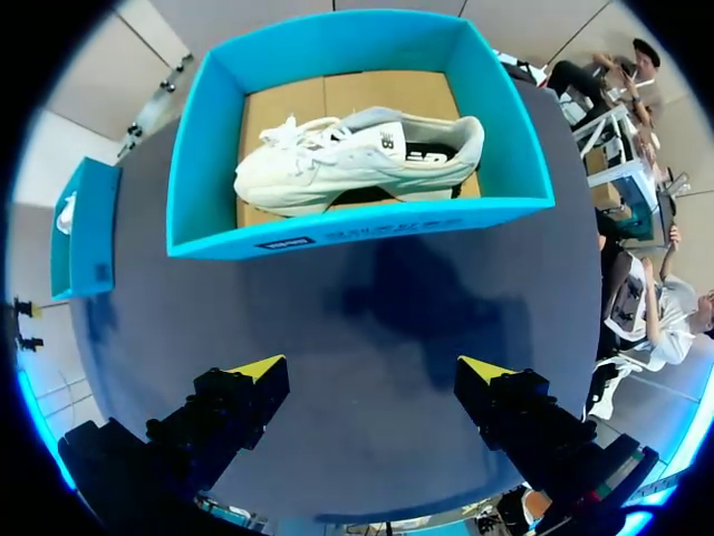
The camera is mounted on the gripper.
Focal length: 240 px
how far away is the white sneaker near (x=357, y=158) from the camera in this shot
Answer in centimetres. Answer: 18.9 cm.
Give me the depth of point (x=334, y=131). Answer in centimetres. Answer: 20.1 cm.
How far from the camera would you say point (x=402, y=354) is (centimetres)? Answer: 30.8 cm.
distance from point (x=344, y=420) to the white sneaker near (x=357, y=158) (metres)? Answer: 0.349 m.
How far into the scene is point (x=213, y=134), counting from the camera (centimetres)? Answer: 21.4 cm.
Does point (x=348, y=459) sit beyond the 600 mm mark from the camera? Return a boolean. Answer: False
